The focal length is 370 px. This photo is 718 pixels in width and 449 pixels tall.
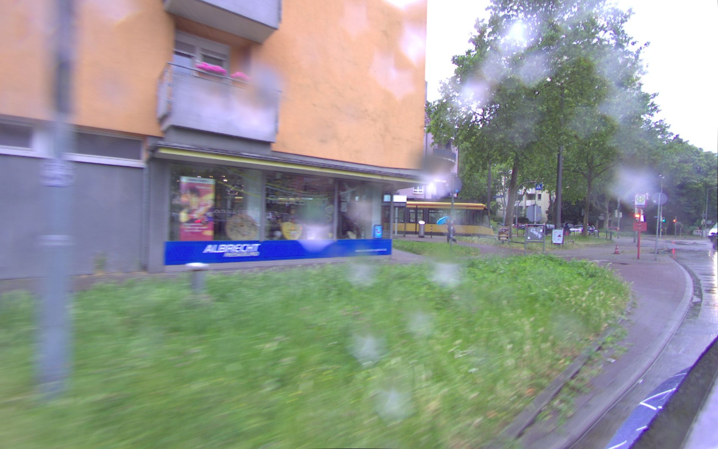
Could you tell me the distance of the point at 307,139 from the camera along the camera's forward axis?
1108 cm

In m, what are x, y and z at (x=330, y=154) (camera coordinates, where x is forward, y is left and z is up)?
(11.60, 0.74, 1.98)

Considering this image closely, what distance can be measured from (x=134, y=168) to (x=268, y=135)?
311 centimetres

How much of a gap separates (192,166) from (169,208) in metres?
1.30

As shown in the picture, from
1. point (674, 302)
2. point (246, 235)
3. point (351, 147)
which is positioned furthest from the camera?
point (351, 147)

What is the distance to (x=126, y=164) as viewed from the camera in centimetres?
832

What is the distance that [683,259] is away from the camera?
1778 cm

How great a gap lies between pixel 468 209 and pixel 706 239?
214ft

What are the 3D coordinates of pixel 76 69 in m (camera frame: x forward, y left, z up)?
(2.40, 1.80, 0.94)

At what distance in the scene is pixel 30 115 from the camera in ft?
23.9

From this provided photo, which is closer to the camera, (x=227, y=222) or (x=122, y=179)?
(x=122, y=179)

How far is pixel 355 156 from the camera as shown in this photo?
1217 cm

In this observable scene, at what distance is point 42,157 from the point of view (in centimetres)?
745

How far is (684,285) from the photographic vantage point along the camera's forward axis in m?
9.29

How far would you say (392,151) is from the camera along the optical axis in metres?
13.0

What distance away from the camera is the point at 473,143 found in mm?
23942

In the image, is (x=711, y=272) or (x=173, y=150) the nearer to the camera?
(x=173, y=150)

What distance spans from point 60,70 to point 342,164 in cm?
962

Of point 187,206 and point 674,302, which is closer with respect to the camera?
point 674,302

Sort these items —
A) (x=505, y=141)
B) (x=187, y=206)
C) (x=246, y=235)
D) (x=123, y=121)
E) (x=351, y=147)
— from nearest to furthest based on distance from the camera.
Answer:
1. (x=123, y=121)
2. (x=187, y=206)
3. (x=246, y=235)
4. (x=351, y=147)
5. (x=505, y=141)

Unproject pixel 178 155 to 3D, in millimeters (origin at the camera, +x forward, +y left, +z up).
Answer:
(8431, 3989, 1404)

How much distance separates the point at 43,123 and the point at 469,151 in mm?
21041

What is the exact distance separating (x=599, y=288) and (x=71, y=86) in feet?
26.5
